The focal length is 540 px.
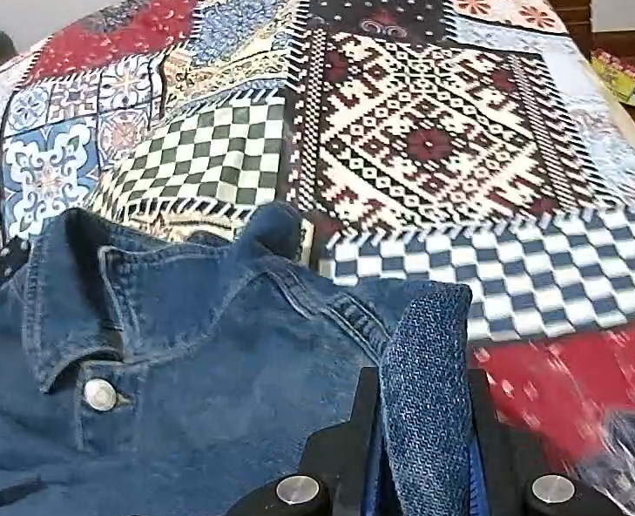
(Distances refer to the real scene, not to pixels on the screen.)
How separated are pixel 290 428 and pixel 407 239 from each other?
0.189 metres

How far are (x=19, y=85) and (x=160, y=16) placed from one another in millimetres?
196

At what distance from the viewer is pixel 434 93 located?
41.7cm

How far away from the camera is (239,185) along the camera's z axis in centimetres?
38.0

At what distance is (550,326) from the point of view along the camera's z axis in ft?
0.845

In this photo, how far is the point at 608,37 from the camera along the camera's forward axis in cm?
116.2

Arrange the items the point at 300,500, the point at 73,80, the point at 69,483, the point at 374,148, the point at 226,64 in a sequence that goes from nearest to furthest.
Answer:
the point at 300,500 < the point at 69,483 < the point at 374,148 < the point at 226,64 < the point at 73,80

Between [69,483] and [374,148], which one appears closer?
[69,483]

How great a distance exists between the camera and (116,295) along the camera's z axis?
0.792 feet

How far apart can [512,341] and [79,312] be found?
21.4 centimetres

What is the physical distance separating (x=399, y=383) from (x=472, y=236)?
0.786 ft

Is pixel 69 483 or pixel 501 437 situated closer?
pixel 501 437

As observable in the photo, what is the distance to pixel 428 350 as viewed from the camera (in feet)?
0.352

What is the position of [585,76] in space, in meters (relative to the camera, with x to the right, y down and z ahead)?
(0.238, -0.167, 0.424)

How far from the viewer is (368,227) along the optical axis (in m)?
0.353

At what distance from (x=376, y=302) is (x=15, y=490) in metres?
0.186

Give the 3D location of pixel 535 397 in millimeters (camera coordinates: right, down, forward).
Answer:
(99, 65, 229)

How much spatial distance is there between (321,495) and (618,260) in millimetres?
265

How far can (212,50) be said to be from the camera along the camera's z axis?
512mm

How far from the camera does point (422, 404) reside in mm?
100

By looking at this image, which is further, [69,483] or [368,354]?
[69,483]

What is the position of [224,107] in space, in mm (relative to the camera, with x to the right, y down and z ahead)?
(-76, -117, 410)

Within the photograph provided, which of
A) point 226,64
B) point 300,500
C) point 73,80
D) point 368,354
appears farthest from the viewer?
point 73,80
